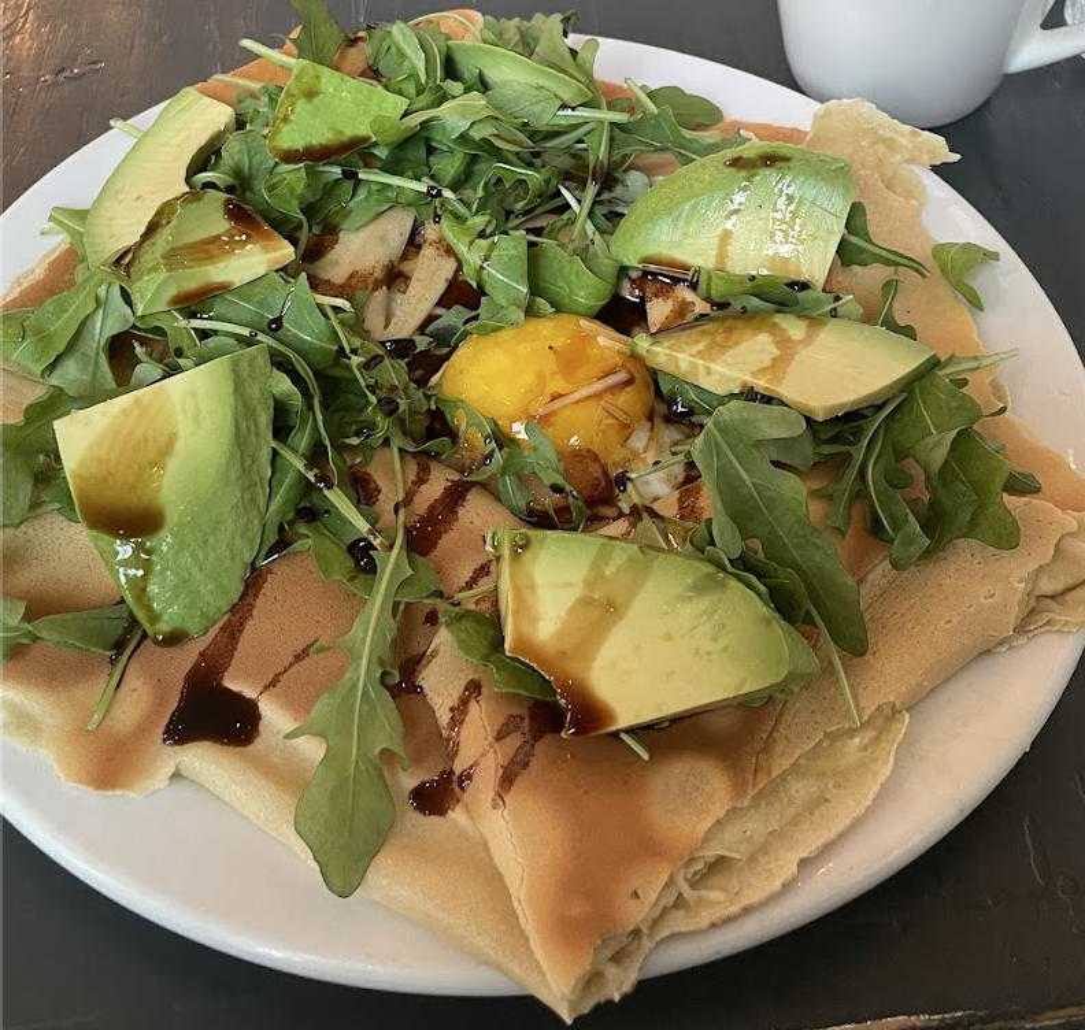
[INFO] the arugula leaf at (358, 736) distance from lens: 30.7 cm
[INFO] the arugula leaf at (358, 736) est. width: 2.2 cm
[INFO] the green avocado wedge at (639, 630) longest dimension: 6.4 cm
